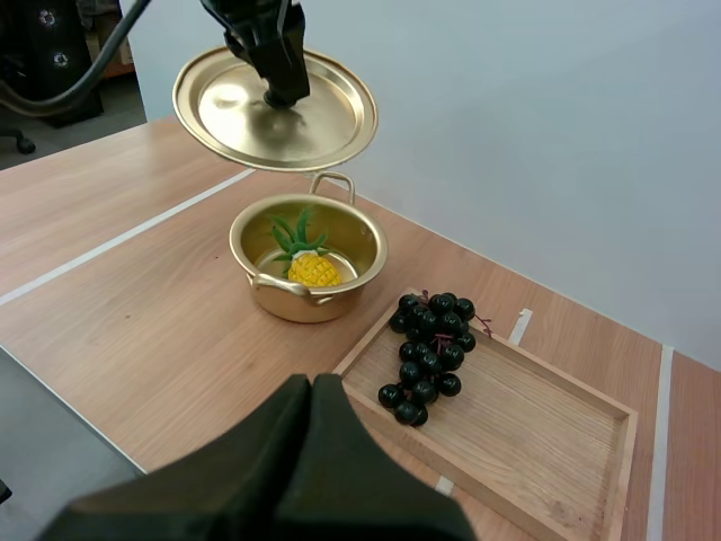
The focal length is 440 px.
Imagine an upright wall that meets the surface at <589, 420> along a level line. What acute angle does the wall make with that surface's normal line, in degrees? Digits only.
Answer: 1
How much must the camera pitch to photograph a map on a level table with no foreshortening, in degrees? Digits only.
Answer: 48
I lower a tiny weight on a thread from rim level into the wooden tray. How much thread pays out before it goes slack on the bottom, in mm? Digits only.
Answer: 16
